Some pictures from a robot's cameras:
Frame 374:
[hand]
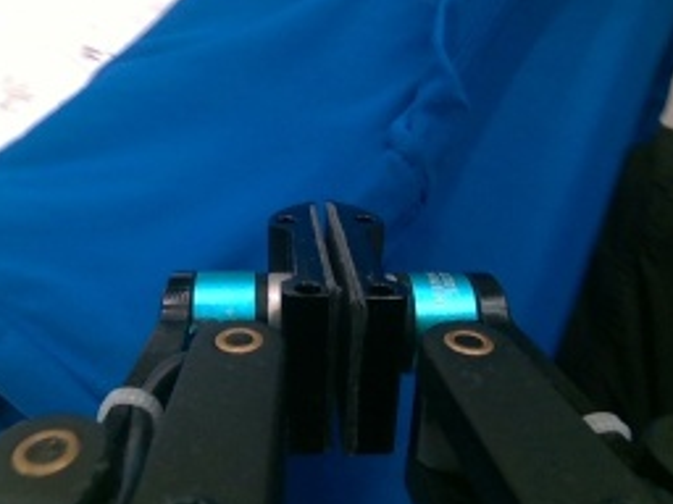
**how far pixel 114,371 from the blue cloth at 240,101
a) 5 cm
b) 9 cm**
b)

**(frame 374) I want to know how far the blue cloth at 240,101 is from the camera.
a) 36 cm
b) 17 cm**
b)

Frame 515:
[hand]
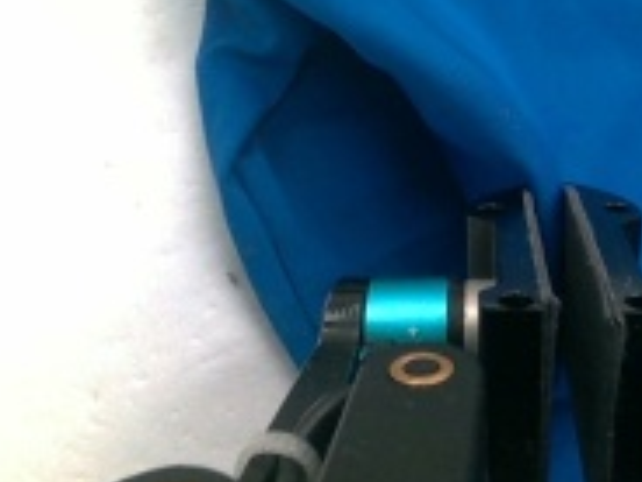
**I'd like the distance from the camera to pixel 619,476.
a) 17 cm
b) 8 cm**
b)

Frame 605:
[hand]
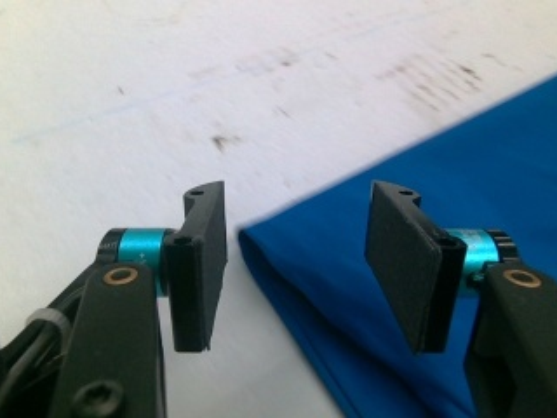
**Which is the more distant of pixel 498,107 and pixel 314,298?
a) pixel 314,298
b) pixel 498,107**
b)

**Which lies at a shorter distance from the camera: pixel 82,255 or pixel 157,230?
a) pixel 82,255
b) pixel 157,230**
b)

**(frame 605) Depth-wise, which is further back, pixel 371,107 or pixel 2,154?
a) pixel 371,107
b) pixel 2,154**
a)

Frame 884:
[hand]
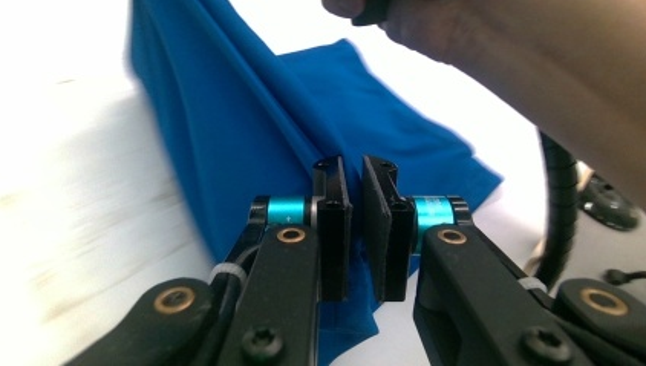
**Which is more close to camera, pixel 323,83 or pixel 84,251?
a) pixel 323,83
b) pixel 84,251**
b)

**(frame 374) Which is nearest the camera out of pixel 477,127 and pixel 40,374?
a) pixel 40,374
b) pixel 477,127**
a)

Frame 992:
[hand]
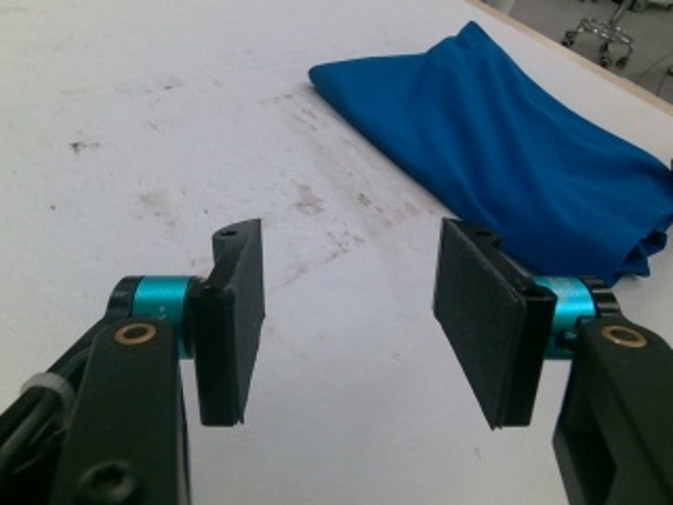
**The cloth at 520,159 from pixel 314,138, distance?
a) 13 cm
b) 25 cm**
a)

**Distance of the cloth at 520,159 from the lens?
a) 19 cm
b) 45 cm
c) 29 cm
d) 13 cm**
c)

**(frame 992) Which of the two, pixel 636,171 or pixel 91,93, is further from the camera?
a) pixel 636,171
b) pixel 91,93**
a)

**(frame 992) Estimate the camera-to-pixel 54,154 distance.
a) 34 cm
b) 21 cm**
b)

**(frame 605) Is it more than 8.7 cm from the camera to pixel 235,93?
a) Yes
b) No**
a)

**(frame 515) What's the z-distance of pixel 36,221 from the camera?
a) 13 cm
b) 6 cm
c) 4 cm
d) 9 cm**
a)

